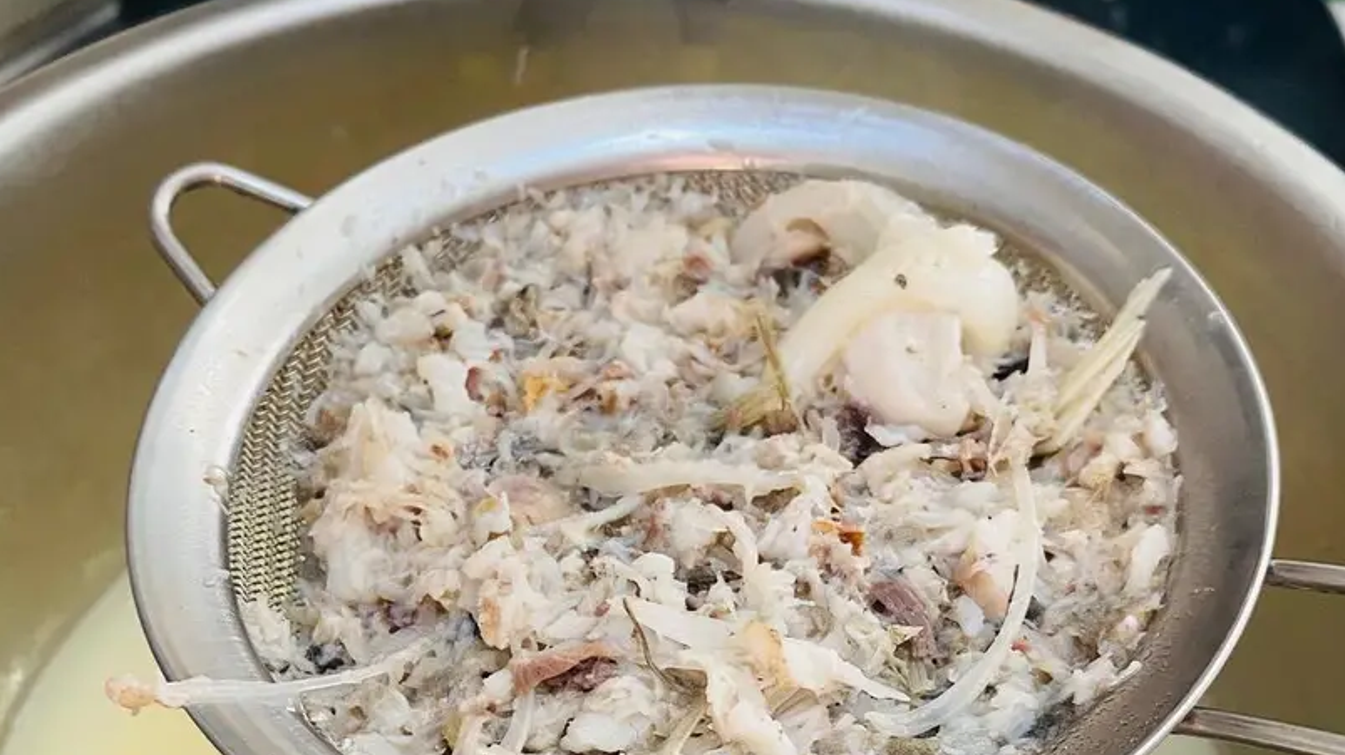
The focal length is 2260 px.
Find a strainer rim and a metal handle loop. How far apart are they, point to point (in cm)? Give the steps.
Strainer rim: at (454, 195), depth ~ 39.9 cm
Metal handle loop: at (198, 181), depth ~ 38.3 cm
Difference across the image ~ 4.2 cm
Depth difference = 39.9 - 38.3 = 1.6 cm
Total distance = sqrt(difference across the image**2 + depth difference**2) = sqrt(4.2**2 + 1.6**2) = 4.5 cm
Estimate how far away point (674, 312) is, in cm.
38.3
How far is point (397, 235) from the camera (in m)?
0.395
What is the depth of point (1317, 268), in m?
0.392
